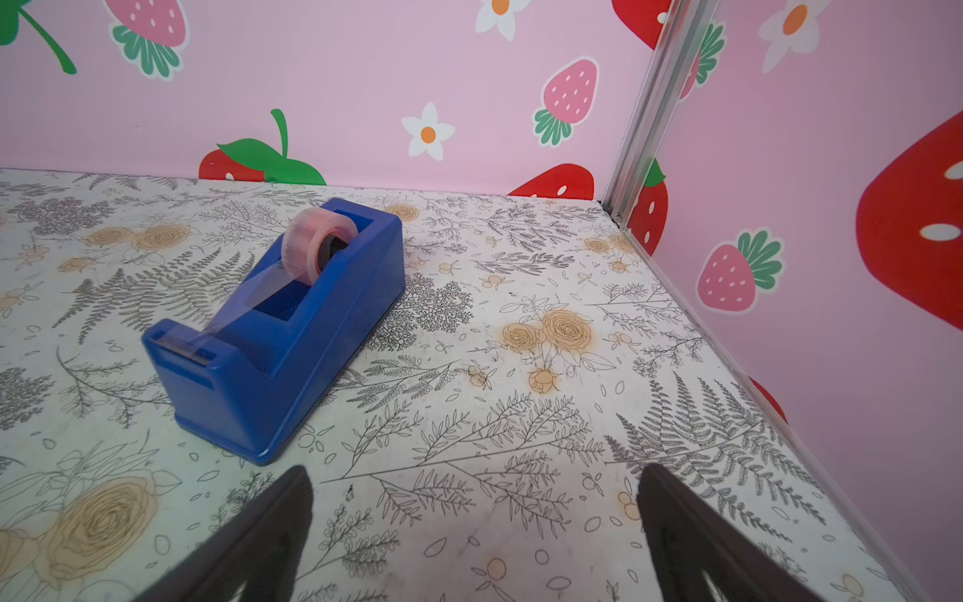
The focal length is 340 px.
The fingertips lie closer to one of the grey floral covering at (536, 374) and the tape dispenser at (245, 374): the tape dispenser.
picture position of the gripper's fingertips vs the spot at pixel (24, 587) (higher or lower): Higher.
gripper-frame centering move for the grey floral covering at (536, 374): Right: 1.7 inches; down: 2.8 inches.
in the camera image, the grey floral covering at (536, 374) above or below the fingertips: Above.
